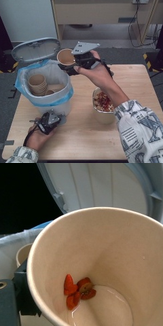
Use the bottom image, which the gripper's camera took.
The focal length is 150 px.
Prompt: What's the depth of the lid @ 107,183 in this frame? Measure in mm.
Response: 169 mm

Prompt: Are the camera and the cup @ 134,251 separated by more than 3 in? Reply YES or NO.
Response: YES

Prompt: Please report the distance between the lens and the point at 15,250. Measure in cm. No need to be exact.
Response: 27 cm

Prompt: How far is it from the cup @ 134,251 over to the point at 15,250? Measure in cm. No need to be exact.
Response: 22 cm

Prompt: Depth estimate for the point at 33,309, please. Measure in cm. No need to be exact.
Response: 8 cm

